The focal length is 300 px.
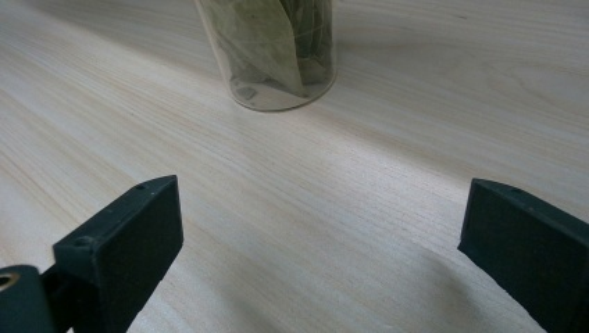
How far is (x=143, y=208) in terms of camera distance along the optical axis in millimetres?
66

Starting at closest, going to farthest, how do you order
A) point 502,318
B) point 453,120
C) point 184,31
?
point 502,318
point 453,120
point 184,31

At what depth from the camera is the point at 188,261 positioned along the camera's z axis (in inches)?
4.63

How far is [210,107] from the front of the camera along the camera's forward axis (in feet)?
0.554

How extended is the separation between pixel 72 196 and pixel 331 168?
4.88 inches

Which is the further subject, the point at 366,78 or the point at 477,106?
the point at 366,78

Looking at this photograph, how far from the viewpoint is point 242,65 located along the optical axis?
0.481ft

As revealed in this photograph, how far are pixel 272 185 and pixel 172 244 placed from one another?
2.38 inches

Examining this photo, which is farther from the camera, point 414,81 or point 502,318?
point 414,81

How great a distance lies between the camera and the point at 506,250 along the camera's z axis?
0.073m

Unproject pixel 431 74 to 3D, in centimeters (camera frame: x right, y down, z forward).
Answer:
(7.4, -5.0, 16.2)

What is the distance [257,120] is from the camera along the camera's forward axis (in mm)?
158

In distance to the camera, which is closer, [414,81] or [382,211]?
[382,211]

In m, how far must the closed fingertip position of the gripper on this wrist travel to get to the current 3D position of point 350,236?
0.024

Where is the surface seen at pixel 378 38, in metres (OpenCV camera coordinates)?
(0.052, -0.080, 0.187)

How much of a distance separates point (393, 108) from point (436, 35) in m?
0.069

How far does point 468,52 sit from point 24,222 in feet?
0.798

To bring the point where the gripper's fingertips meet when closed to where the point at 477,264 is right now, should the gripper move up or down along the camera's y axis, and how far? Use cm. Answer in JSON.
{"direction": "down", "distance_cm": 2.1}

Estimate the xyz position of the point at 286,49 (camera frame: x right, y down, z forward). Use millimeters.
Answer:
(-3, -54, 139)

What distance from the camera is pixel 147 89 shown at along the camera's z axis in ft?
0.612

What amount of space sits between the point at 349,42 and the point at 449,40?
5.8cm

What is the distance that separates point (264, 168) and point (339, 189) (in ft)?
0.117

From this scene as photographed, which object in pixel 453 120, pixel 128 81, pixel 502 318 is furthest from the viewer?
pixel 128 81

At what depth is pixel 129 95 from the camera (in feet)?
0.608

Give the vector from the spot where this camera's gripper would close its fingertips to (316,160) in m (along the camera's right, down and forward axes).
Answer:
(0.001, -0.009, 0.026)

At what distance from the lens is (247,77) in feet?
0.494

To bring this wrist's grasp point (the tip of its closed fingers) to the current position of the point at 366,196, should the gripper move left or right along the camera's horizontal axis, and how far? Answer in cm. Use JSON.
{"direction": "right", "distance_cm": 2.1}
